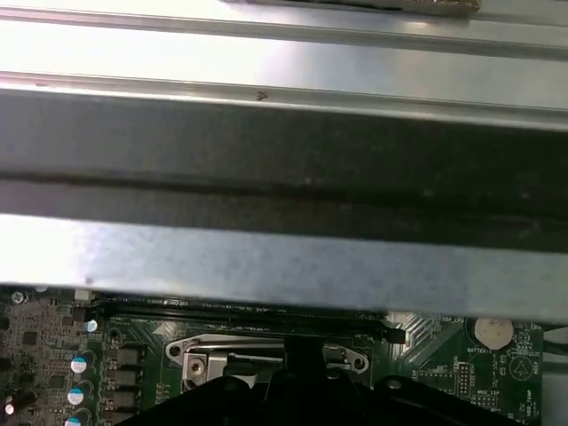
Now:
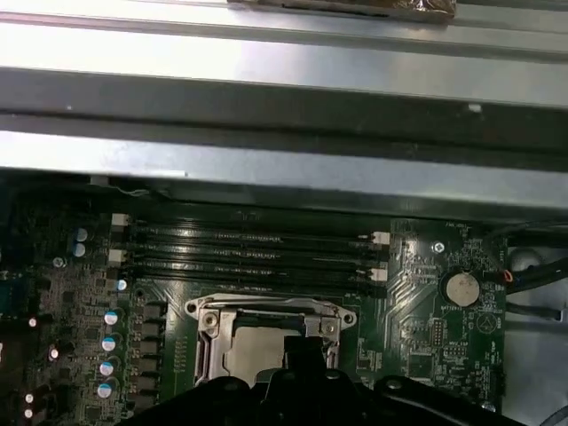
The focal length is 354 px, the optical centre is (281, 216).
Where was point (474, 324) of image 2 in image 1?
[506, 369]
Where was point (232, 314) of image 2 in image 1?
[223, 360]
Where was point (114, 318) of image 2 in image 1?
[83, 365]
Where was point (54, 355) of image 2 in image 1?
[9, 411]
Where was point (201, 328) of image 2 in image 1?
[185, 377]
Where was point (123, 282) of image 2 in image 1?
[94, 322]
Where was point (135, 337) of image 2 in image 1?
[108, 386]
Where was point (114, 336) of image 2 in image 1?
[82, 386]
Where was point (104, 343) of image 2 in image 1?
[70, 394]
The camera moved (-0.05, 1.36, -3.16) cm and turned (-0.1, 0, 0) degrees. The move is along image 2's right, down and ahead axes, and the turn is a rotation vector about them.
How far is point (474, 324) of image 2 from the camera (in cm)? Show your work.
In image 1: (506, 369)
Lens distortion: small
With the camera's turn undone = (506, 369) rotated by (0.1, 0, 0) degrees = (506, 368)
Parallax in y = 368 - 324 = 44 px
Pixels from centre = 368 - 216 = 152 px
Depth = (focal length * move down - pixels from centre * move ahead) / parallax = (354 * 1.36 - 152 * (-3.16)) / 44 = (481.44 - (-480.32)) / 44 = 961.76 / 44 = 21.9 cm
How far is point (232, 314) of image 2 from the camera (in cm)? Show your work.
In image 1: (223, 360)
Lens distortion: small
With the camera's turn undone = (223, 360) rotated by (0.1, 0, 0) degrees = (223, 359)
Parallax in y = 359 - 314 = 45 px
Pixels from centre = 359 - 216 = 143 px
Depth = (focal length * move down - pixels from centre * move ahead) / parallax = (354 * 1.36 - 143 * (-3.16)) / 45 = (481.44 - (-451.88)) / 45 = 933.32 / 45 = 20.7 cm
